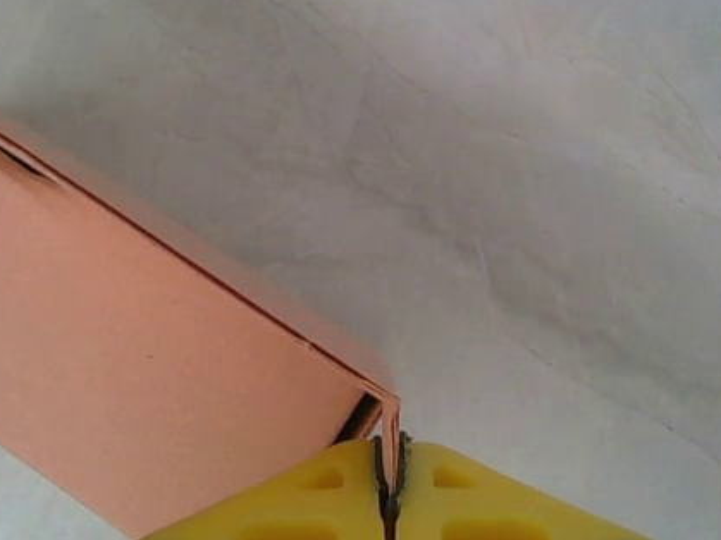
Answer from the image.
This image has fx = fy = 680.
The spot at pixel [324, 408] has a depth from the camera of 10.1 cm.
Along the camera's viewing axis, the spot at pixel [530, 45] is 23.8 cm out.
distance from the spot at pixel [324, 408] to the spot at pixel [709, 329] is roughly 18.2 cm
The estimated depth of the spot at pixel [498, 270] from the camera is 22.8 cm.
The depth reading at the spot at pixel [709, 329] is 23.2 cm.
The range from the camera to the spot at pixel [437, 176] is 23.0 cm.
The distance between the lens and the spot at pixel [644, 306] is 23.1 cm.
